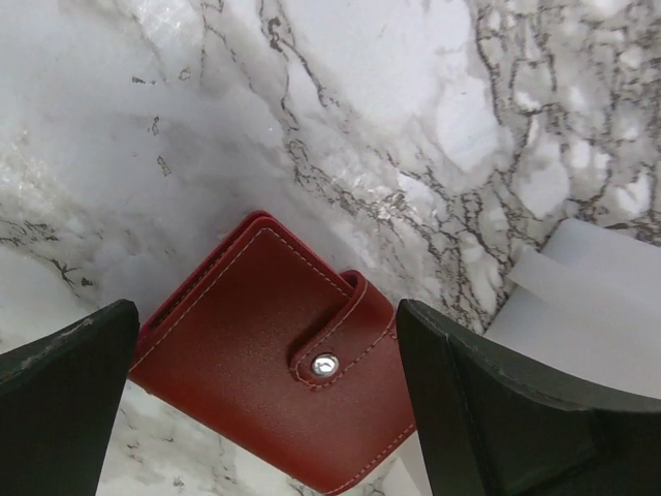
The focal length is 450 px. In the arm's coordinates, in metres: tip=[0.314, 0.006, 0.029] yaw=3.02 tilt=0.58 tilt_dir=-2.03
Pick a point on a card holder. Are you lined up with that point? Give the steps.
Card holder: at (265, 355)
Going straight down, the gripper lands at: (268, 309)
Gap right in the picture ≈ -0.002 m
Gap up in the picture ≈ -0.016 m
Picture right, in the arm's axes = (cos(yaw), sin(yaw)) = (cos(3.02), sin(3.02)) = (-0.993, 0.121)
Picture up, in the arm's axes = (-sin(yaw), cos(yaw)) = (-0.121, -0.993)
Move = gap right × picture right + gap up × picture up = -0.002 × (-0.993, 0.121) + (-0.016) × (-0.121, -0.993) = (0.004, 0.016) m
Goal = tip + move = (0.314, 0.006) + (0.004, 0.016) = (0.318, 0.022) m
Distance to move = √(0.004² + 0.016²) = 0.016 m
Lined up (within 0.02 m)? 0.016 < 0.02, so yes
